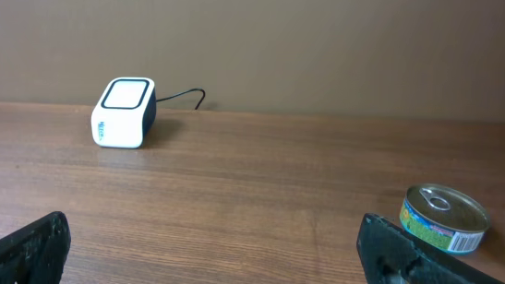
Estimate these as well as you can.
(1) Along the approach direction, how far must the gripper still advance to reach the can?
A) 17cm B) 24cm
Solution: A
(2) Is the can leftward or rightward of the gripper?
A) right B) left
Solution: A
